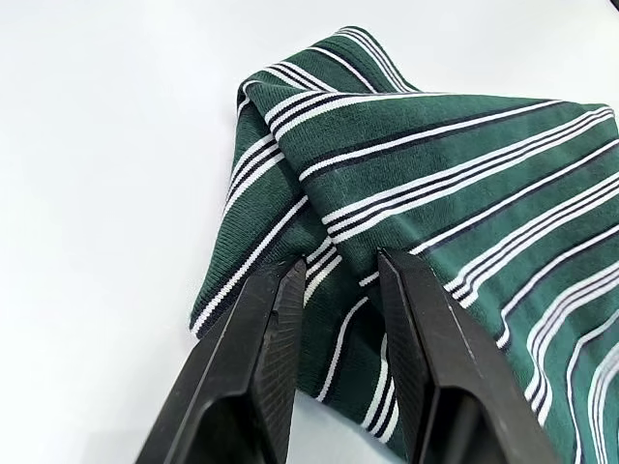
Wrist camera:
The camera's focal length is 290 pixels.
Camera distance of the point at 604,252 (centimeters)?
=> 14.6
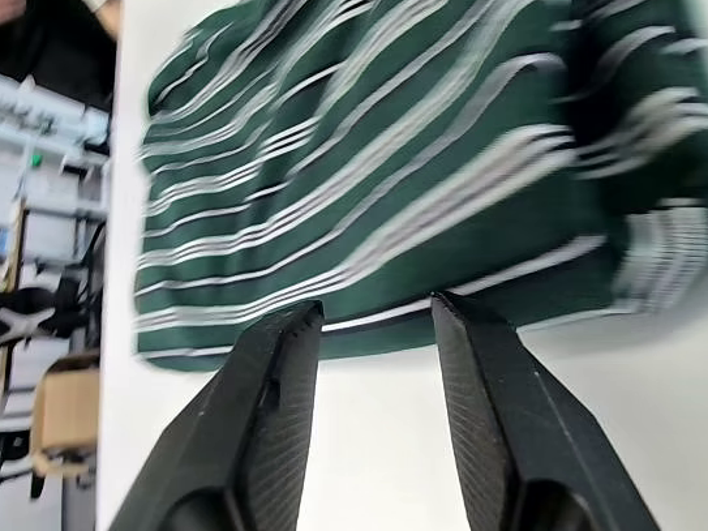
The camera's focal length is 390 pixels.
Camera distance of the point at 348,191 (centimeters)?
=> 15.6
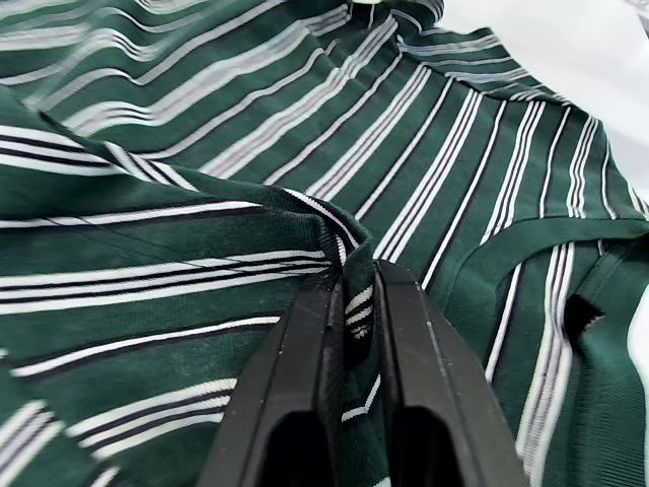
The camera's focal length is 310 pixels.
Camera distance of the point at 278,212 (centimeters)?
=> 9.8
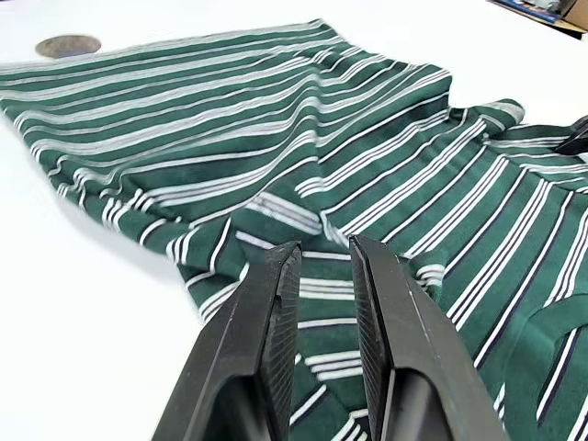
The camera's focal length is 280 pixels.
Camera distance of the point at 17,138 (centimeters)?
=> 20.0
